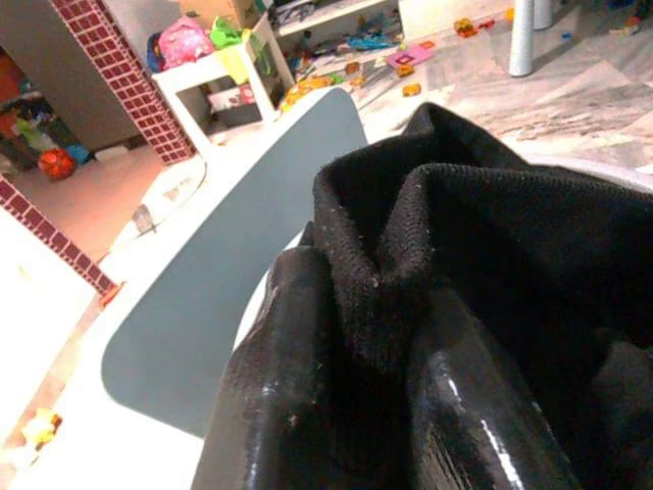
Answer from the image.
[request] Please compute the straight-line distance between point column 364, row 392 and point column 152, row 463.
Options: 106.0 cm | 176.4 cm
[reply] 106.0 cm
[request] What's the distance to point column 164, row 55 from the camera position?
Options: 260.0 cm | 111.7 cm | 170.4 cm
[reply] 170.4 cm
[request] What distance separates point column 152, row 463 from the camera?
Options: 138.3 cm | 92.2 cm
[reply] 92.2 cm
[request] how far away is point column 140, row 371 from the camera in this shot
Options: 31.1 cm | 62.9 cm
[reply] 31.1 cm
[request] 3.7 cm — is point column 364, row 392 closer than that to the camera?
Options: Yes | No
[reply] No
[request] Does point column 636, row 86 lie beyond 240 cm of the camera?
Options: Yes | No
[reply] No
